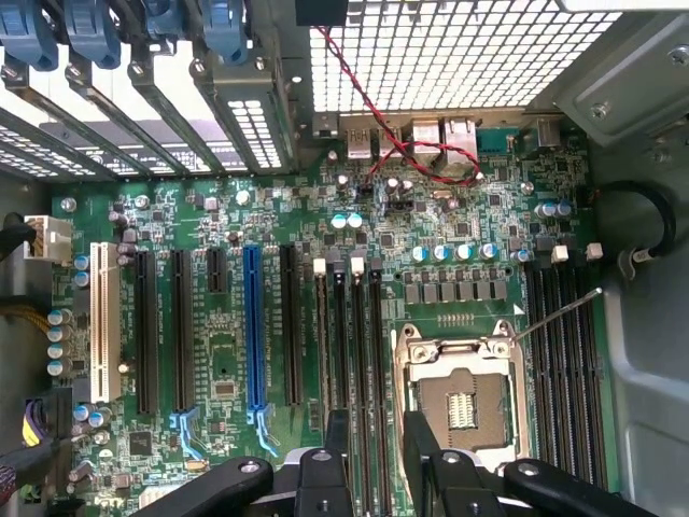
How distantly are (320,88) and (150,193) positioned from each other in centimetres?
12.3

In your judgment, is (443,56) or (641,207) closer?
(443,56)

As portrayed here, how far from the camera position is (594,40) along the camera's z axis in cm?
16.4

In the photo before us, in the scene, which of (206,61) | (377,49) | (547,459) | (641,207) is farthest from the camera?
(547,459)

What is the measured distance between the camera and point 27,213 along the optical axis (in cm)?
23.3

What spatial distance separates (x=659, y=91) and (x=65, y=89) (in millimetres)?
221

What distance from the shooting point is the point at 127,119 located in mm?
169

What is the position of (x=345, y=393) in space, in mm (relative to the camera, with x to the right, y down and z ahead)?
(1, 74, 240)

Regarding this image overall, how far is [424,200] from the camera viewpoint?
9.99 inches

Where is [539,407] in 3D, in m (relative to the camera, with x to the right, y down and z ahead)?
(0.115, 0.084, 0.246)

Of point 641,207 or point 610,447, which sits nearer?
point 641,207

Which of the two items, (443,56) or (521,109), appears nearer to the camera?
(443,56)

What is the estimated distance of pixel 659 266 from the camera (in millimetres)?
216

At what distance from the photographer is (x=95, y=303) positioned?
0.741ft

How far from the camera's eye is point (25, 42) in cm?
12.9

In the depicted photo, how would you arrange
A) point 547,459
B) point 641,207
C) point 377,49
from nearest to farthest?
point 377,49, point 641,207, point 547,459

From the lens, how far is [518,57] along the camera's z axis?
0.174 metres

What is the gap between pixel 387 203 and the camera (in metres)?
0.247

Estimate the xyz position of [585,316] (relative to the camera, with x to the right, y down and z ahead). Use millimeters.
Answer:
(143, 31, 249)

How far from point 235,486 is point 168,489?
0.601 feet

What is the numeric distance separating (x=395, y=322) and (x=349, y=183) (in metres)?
0.086

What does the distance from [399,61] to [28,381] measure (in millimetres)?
251

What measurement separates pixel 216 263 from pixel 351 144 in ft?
0.330
